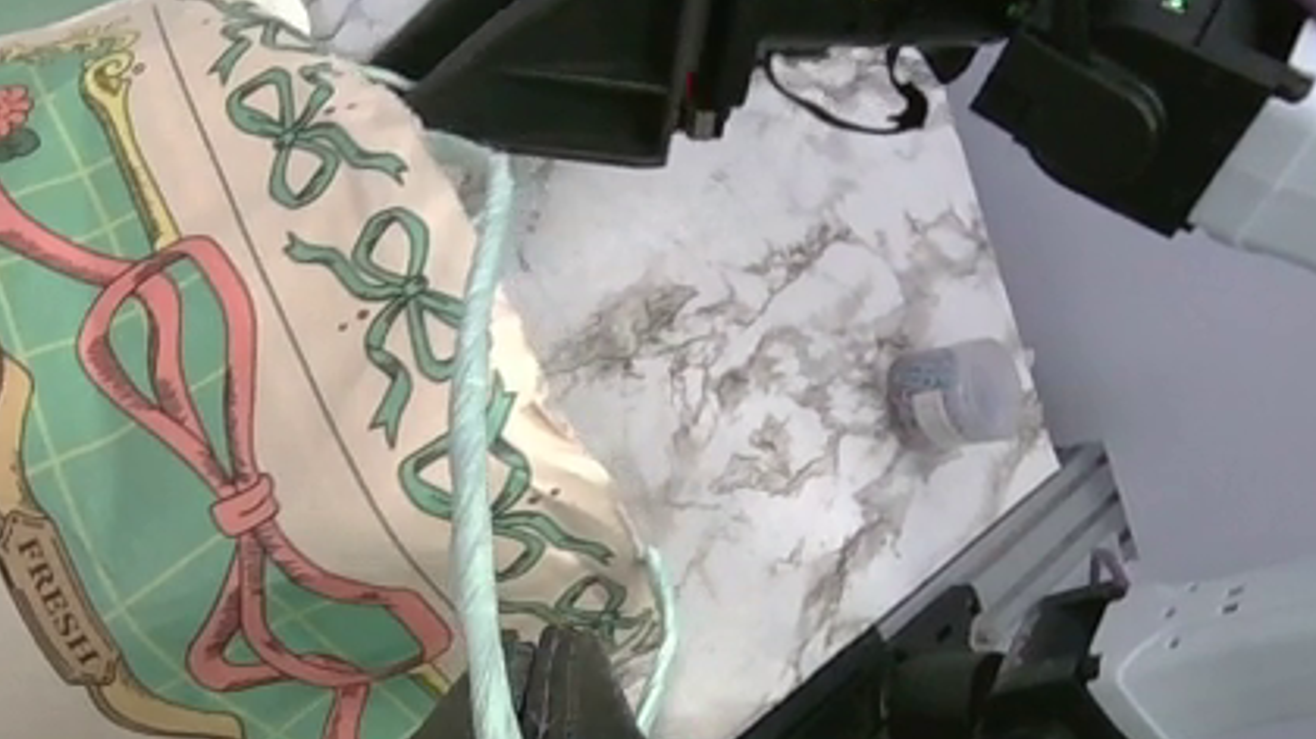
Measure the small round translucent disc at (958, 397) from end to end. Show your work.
Actual size ≈ 7.9 cm
Opposite edges: (887, 409), (1023, 387)
Size in pixels = √((1023 − 887)² + (409 − 387)²) = 138 px
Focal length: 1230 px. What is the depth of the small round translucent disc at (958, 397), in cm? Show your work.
Depth = focal length × actual size ÷ size in pixels = 1230 × 7.9 ÷ 138 = 70.4 cm
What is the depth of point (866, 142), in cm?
72.4
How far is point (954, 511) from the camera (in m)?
0.74
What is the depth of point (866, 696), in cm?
65.4
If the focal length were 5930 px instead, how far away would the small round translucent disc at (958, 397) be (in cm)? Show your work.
Depth = focal length × actual size ÷ size in pixels = 5930 × 7.9 ÷ 138 = 339.5 cm
